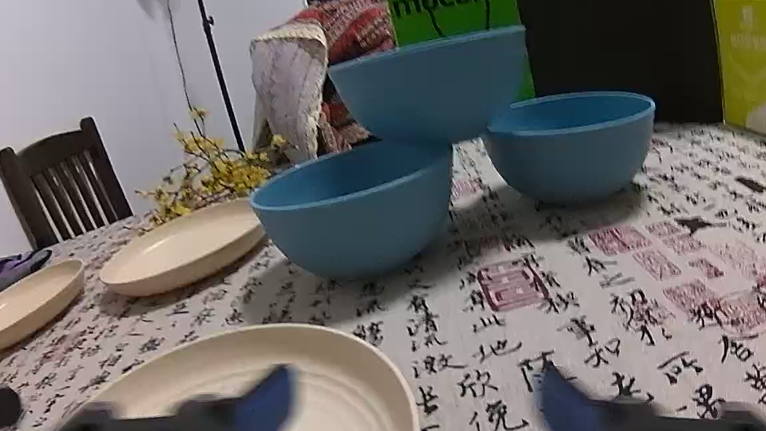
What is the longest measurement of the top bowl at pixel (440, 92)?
It's about 128 millimeters long.

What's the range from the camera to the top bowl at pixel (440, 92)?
Maybe 310 millimeters.

